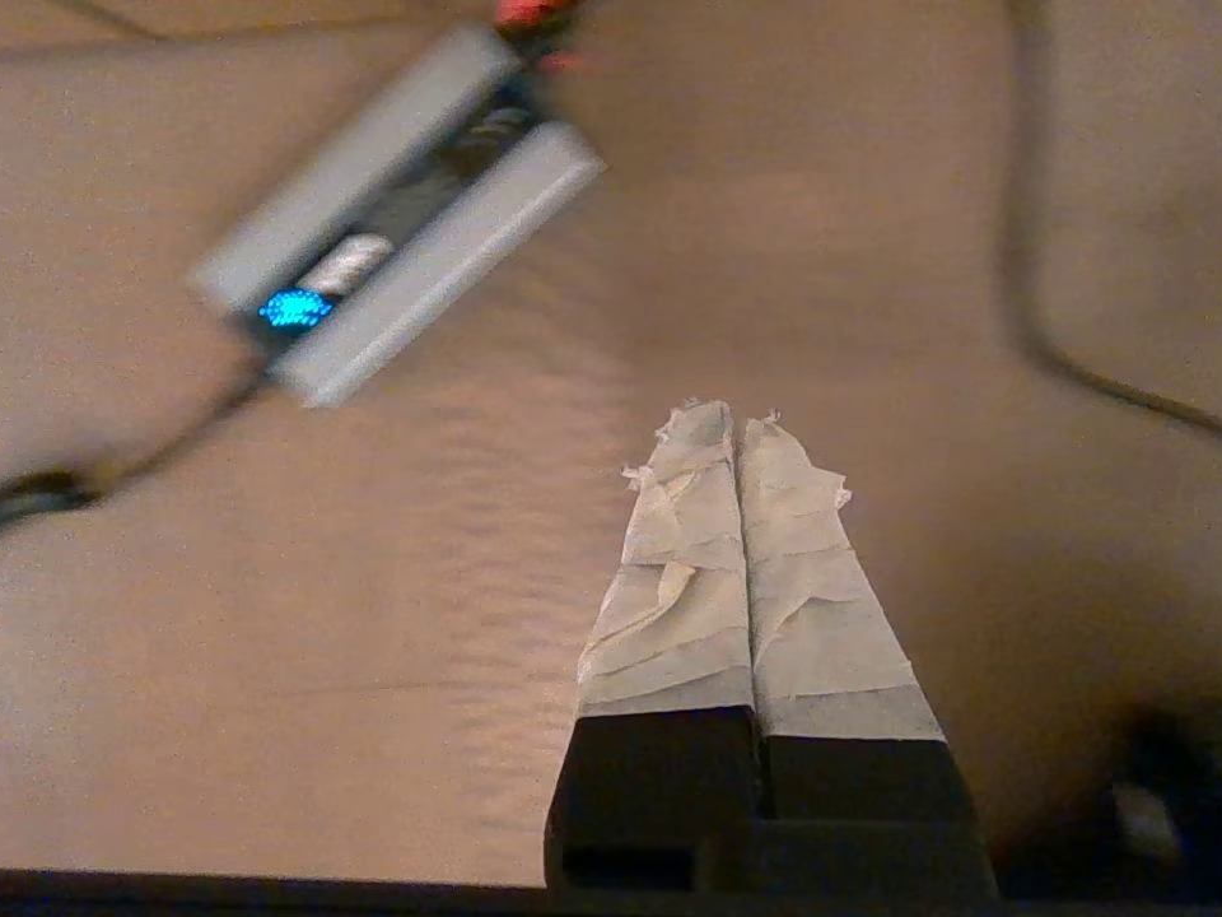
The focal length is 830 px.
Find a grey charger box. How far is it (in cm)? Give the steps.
Pixel: (455, 167)
Endpoints: (259, 339), (526, 100)
Apparent size = √((526 − 259)² + (339 − 100)²) = 358 px
Real size ≈ 19.6 cm
Depth = focal length × real size / apparent size = 830 × 19.6 / 358 = 45.4 cm
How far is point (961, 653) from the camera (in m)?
0.570
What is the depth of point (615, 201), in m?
0.502
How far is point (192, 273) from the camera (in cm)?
48.9
